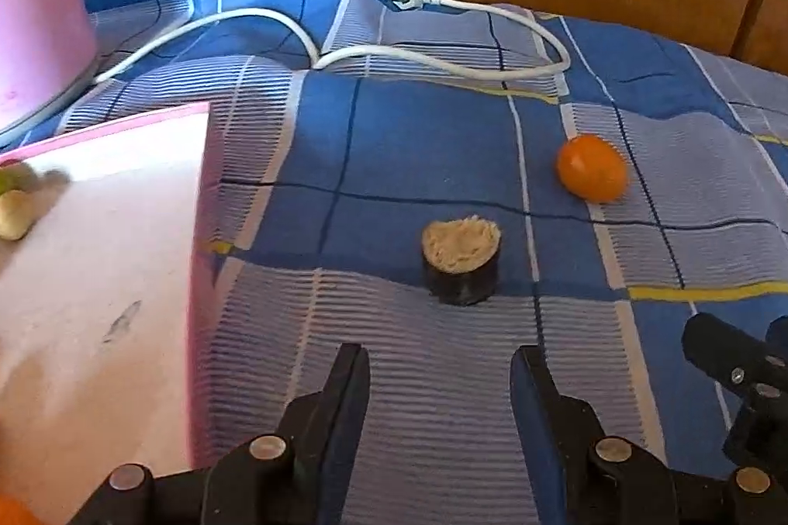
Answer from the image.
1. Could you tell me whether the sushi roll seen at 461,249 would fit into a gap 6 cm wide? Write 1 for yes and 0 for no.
1
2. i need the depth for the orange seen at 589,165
0.24 m
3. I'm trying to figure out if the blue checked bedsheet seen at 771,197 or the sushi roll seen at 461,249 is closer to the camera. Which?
the sushi roll
